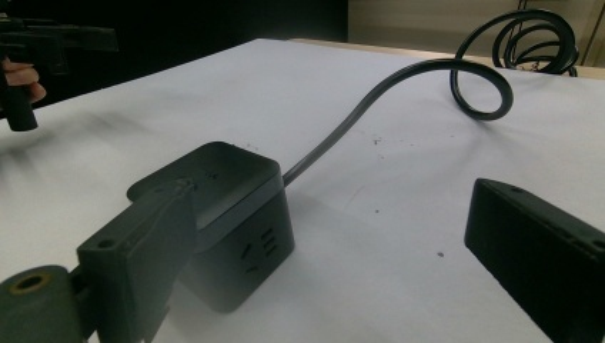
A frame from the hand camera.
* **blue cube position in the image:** blue cube not visible
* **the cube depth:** 5.3 in
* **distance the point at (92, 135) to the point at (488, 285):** 16.4 in
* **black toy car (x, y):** black toy car not found
